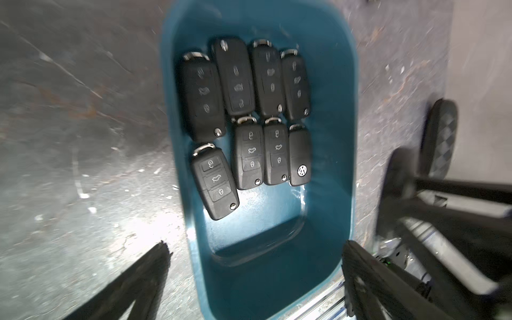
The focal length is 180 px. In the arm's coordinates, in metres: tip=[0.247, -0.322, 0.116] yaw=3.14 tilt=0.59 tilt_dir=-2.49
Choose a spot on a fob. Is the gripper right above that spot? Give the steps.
Fob: pixel (214, 179)
Where the gripper would land: (213, 201)
Gap right in the image: about 0.001 m
Gap up in the image: about 0.020 m
Image right, in the arm's axes = (cos(yaw), sin(yaw)) = (cos(3.14), sin(3.14)) = (-1.000, 0.002)
Image up, in the arm's axes = (-sin(yaw), cos(yaw)) = (-0.002, -1.000)
Move = gap right * image right + gap up * image up = 0.001 * (-1.000, 0.002) + 0.020 * (-0.002, -1.000) = (-0.001, -0.020) m
Target = tip + move = (0.247, -0.322) + (-0.001, -0.020) = (0.246, -0.342) m
Length of the move = sqrt((-0.001)^2 + (-0.020)^2) = 0.02002 m
Lined up (within 0.02 m)? 0.02002 >= 0.02, so no
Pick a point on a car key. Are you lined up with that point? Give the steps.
Car key: pixel (274, 130)
Where the gripper would land: (213, 201)
Gap right in the image: about 0.066 m
Gap up in the image: about 0.061 m
Image right, in the arm's axes = (cos(yaw), sin(yaw)) = (cos(3.14), sin(3.14)) = (-1.000, 0.002)
Image up, in the arm's axes = (-sin(yaw), cos(yaw)) = (-0.002, -1.000)
Move = gap right * image right + gap up * image up = 0.066 * (-1.000, 0.002) + 0.061 * (-0.002, -1.000) = (-0.066, -0.061) m
Target = tip + move = (0.247, -0.322) + (-0.066, -0.061) = (0.181, -0.383) m
Length of the move = sqrt((-0.066)^2 + (-0.061)^2) = 0.090 m
Lined up (within 0.02 m)? 0.090 >= 0.02, so no
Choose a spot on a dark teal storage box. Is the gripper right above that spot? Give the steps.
Dark teal storage box: pixel (265, 255)
Where the gripper would land: (213, 201)
Gap right in the image: about 0.061 m
Gap up in the image: about -0.076 m
Image right, in the arm's axes = (cos(yaw), sin(yaw)) = (cos(3.14), sin(3.14)) = (-1.000, 0.002)
Image up, in the arm's axes = (-sin(yaw), cos(yaw)) = (-0.002, -1.000)
Move = gap right * image right + gap up * image up = 0.061 * (-1.000, 0.002) + (-0.076) * (-0.002, -1.000) = (-0.061, 0.076) m
Target = tip + move = (0.247, -0.322) + (-0.061, 0.076) = (0.186, -0.246) m
Length of the move = sqrt((-0.061)^2 + 0.076^2) = 0.097 m
Lined up (within 0.02 m)? 0.097 >= 0.02, so no
